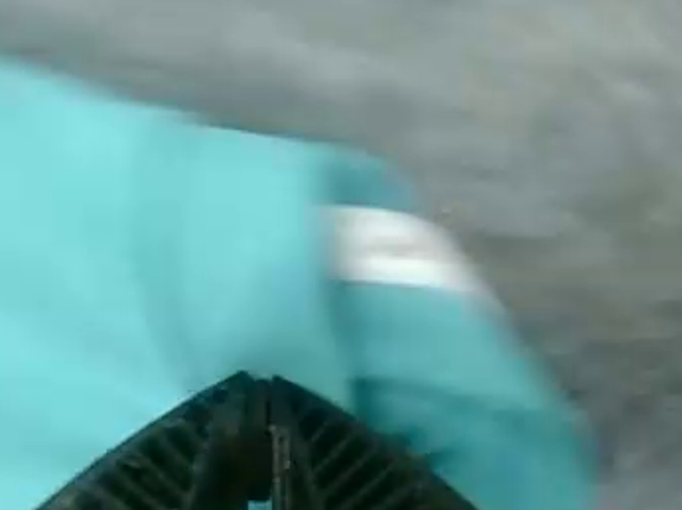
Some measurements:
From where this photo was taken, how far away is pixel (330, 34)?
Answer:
11.7 centimetres
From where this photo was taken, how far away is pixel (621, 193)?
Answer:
12.2 centimetres
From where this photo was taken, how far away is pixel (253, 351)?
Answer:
12.5 centimetres
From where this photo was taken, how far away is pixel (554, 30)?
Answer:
11.6 centimetres
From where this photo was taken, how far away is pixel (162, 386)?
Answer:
12.8 centimetres
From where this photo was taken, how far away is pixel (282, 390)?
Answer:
12.3 centimetres
